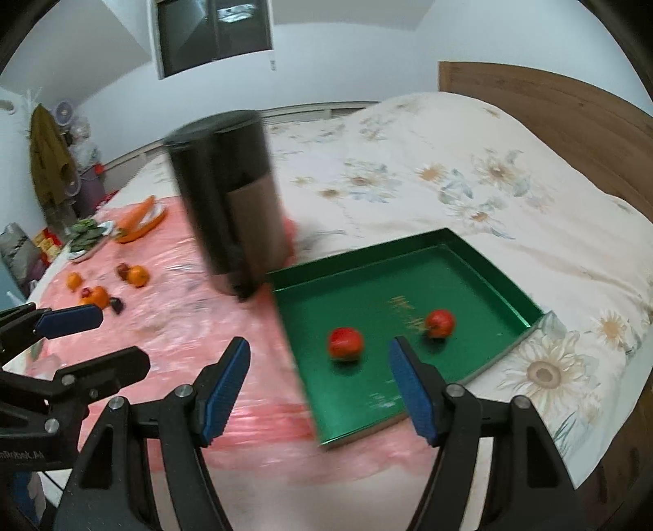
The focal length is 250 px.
Q: Say the depth of point (524, 267).
A: ~12.3 inches.
Q: which of point (525, 267) and point (403, 458) does the camera see from farther away
A: Point (525, 267).
Q: What's the distance from my viewpoint to point (202, 230)?
A: ~8.6 inches.
Q: what is distance of point (267, 145) to the camera
A: ~10.8 inches.
Q: Camera distance of point (498, 315)?
A: ~10.5 inches.
Q: Find the depth of point (282, 112).
A: ~65.5 inches.
Q: Roughly how far is point (403, 458) from point (202, 230) in the actual scene?
A: ~10.8 inches.
Q: Using depth, how far is point (498, 315) from point (525, 267)?
A: ~5.3 inches.
